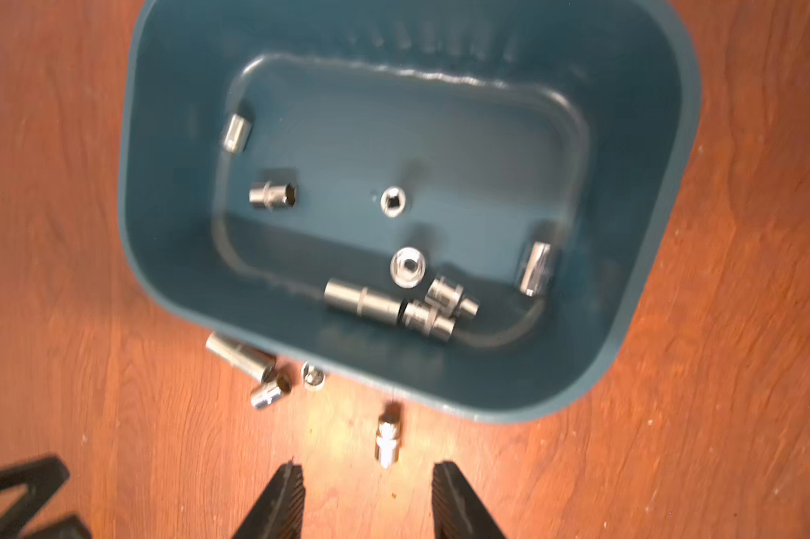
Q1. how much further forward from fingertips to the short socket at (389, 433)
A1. 93 millimetres

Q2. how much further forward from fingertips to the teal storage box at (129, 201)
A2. 122 millimetres

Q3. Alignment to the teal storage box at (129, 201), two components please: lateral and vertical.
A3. left: 133 millimetres, up: 46 millimetres

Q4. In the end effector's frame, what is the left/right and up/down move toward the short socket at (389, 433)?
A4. right: 9 millimetres, down: 83 millimetres

